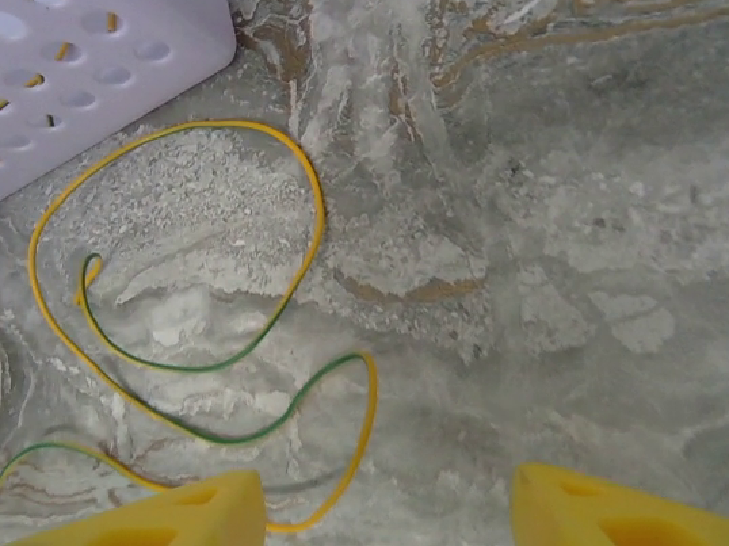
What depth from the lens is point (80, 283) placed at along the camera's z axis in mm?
182

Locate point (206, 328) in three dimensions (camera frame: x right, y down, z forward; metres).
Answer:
(-0.046, 0.016, 0.156)

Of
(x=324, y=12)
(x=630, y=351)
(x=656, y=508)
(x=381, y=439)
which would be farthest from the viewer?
(x=324, y=12)

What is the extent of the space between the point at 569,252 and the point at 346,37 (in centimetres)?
8.4

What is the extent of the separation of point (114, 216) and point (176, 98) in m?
0.044

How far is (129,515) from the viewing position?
7.4 centimetres

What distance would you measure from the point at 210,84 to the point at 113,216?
0.055 m

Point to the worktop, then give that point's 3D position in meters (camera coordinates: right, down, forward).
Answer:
[625,239], at (0.055, -0.007, 0.110)

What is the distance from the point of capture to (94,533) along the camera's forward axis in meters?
0.070

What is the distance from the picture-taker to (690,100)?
0.353ft

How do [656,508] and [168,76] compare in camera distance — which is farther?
[168,76]

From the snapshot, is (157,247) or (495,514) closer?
(495,514)

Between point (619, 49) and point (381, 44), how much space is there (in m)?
0.059

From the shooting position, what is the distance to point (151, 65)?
148mm

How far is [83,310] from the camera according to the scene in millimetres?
180

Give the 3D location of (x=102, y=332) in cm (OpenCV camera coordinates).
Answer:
(-8.6, 2.0, 17.4)

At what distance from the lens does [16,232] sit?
20.0 centimetres

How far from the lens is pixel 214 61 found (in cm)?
15.6
